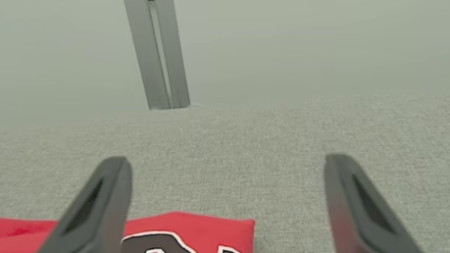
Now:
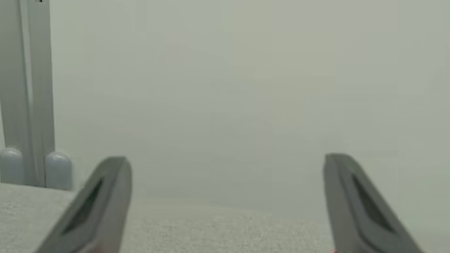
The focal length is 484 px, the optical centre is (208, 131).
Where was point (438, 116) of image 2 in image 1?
out of view
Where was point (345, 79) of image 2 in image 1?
out of view
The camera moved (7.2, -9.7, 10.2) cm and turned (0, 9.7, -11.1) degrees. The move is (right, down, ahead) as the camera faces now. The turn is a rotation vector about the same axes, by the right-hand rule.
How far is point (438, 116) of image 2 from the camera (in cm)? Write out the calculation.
In image 1: out of view, so can't triangulate
Depth ~ 69.4 cm
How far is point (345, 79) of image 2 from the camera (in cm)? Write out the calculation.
In image 1: out of view, so can't triangulate
Depth ~ 67.5 cm
